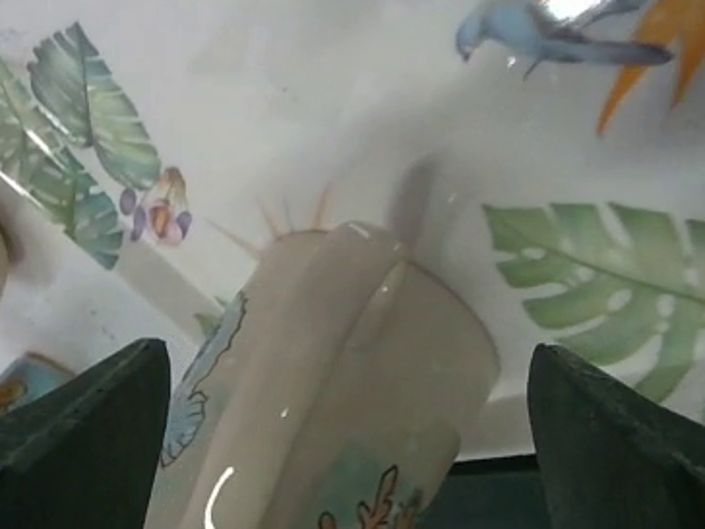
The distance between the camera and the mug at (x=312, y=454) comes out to 19.2 cm.
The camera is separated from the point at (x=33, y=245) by 38.4 cm.
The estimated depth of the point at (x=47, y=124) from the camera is 28.3 cm.
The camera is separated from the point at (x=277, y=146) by 22.3 cm.
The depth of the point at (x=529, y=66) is 16.3 cm.
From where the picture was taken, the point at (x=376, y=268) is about 17.6 cm away.
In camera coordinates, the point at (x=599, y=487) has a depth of 10.5 cm.
